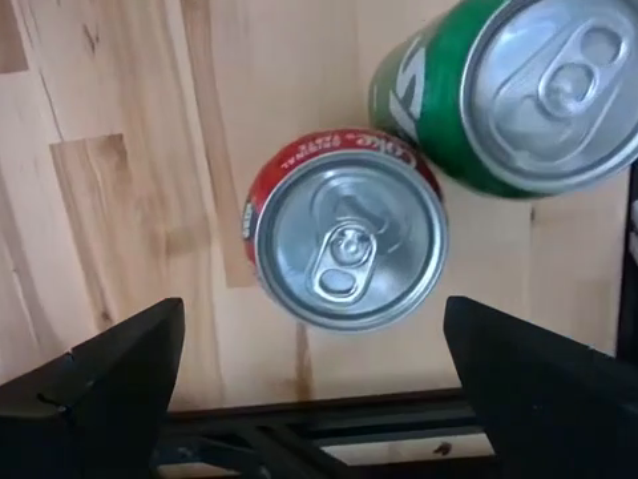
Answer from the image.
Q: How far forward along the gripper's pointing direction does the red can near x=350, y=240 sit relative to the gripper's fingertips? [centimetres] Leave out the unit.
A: 1.8
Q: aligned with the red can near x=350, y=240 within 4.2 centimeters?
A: yes
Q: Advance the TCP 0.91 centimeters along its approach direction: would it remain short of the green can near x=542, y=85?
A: yes
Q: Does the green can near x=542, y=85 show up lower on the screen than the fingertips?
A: no
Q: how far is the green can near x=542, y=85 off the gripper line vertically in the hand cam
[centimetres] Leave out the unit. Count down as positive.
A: -5.6
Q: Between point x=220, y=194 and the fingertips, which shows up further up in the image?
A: point x=220, y=194
